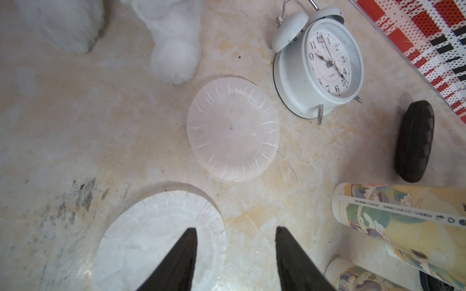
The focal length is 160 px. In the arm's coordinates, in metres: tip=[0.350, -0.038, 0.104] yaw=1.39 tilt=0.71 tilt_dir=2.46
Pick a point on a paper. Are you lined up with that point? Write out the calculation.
Paper: at (161, 239)
Where the gripper would land if lowered straight down: (205, 205)
Error right in the picture ≈ -0.042 m
Error up in the picture ≈ -0.028 m
Picture right, in the arm's axes = (cos(yaw), sin(yaw)) = (cos(1.39), sin(1.39)) = (0.180, 0.984)
Picture up, in the arm's axes = (-sin(yaw), cos(yaw)) = (-0.984, 0.180)
Move = error right * picture right + error up * picture up = -0.042 * (0.180, 0.984) + (-0.028) * (-0.984, 0.180) = (0.020, -0.046) m
Goal = tip + move = (0.350, -0.038) + (0.020, -0.046) = (0.370, -0.084) m
Length of the move = sqrt(0.020^2 + (-0.046)^2) = 0.050 m
Lined up (within 0.02 m)? 0.050 >= 0.02, so no
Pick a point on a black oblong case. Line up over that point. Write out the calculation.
Black oblong case: at (415, 141)
Where the gripper would land if lowered straight down: (205, 205)
Error right in the picture ≈ 0.376 m
Error up in the picture ≈ 0.079 m
Picture right, in the arm's axes = (cos(yaw), sin(yaw)) = (cos(1.39), sin(1.39)) = (0.180, 0.984)
Picture up, in the arm's axes = (-sin(yaw), cos(yaw)) = (-0.984, 0.180)
Move = error right * picture right + error up * picture up = 0.376 * (0.180, 0.984) + 0.079 * (-0.984, 0.180) = (-0.010, 0.384) m
Goal = tip + move = (0.350, -0.038) + (-0.010, 0.384) = (0.340, 0.346) m
Length of the move = sqrt((-0.010)^2 + 0.384^2) = 0.384 m
Lined up to begin with (within 0.02 m)? 0.384 >= 0.02, so no
